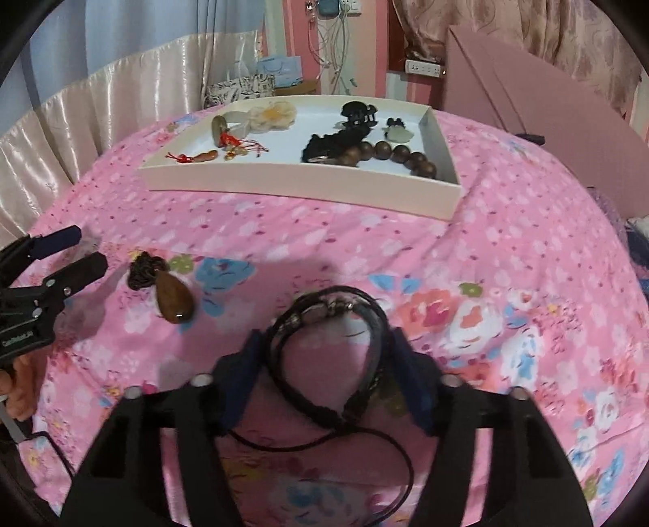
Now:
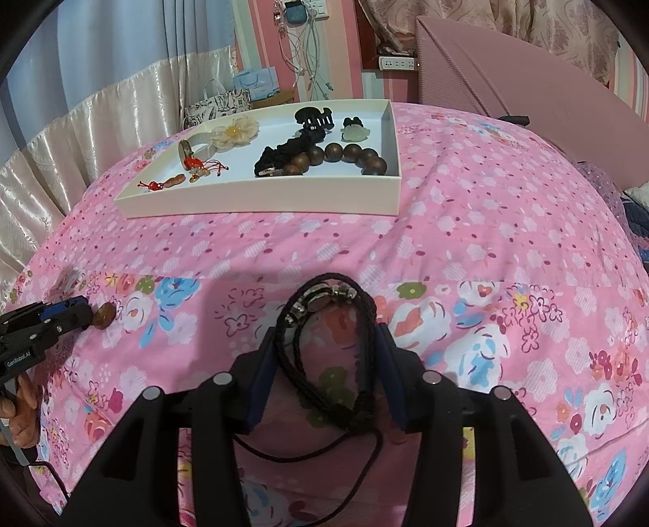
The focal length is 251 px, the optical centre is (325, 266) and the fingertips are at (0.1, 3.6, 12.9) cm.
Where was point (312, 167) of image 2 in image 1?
[362, 161]
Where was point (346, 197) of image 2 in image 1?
[405, 196]
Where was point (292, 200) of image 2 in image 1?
[352, 191]
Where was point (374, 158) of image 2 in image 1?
[426, 163]
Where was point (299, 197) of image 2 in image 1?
[361, 190]
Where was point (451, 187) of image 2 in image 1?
[493, 200]
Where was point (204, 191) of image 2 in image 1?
[250, 170]
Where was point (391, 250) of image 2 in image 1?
[451, 251]
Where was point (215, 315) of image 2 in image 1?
[278, 304]
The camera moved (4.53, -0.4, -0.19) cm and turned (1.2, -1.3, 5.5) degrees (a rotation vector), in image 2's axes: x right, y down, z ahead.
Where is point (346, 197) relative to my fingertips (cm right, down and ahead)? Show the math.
Match in image 1: (405, 196)
Lens distortion: too large to triangulate
Depth ≈ 17.6 cm
Right of the camera ≈ 1.5 cm
Down from the camera ≈ -5.0 cm
Offset = (right, down, depth) - fingertips = (1.5, -5.0, 17.6) - (0.1, 3.6, 12.9) = (1.4, -8.6, 4.7) cm
Is that point where the fingertips would close? no
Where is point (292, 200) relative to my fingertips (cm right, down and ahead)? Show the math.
Match in image 1: (352, 191)
Lens distortion: small
Corrected for the turn = (352, 191) rotated by (-1.2, 1.3, -5.5) degrees = (351, 194)
Shift in x = 351 - 292 = 59 px
Pixels from centre = 351 - 325 = 26 px
Depth = (focal length × move right - pixels from centre × move ahead) / shift = (251 × 4.53 - 26 × (-0.19)) / 59 = (1137.03 - (-4.94)) / 59 = 1141.97 / 59 = 19.4 cm
Right of the camera = (x - centre x) × depth / focal length = (292 - 325) × 19.4 / 251 = -2.6 cm
Down from the camera = (y - centre y) × depth / focal length = (200 - 266) × 19.4 / 251 = -5.1 cm
Offset = (right, down, depth) - fingertips = (-2.6, -5.1, 19.4) - (0.1, 3.6, 12.9) = (-2.7, -8.7, 6.5) cm
Is that point where the fingertips would close? no
